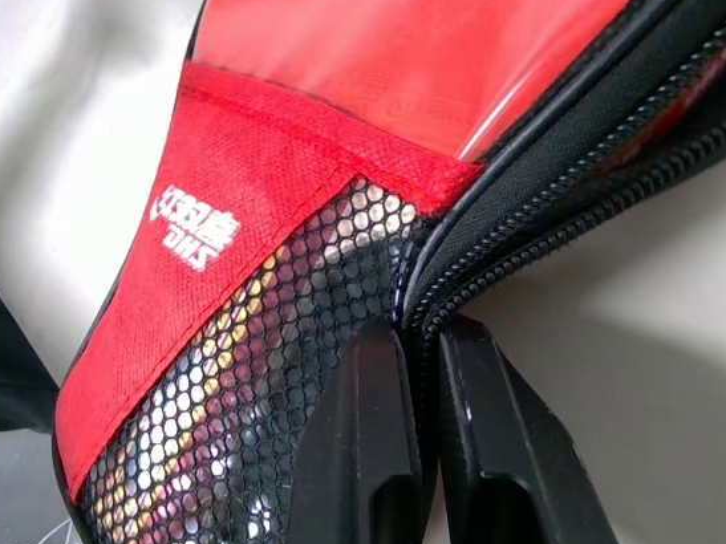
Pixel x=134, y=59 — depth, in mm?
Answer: 225mm.
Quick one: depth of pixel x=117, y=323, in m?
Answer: 0.140m.
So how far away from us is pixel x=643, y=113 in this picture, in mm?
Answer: 70mm.
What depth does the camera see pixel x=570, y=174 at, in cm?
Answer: 7.2cm.
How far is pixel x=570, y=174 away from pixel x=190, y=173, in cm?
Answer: 9.3cm.
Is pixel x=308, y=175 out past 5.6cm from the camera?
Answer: Yep.
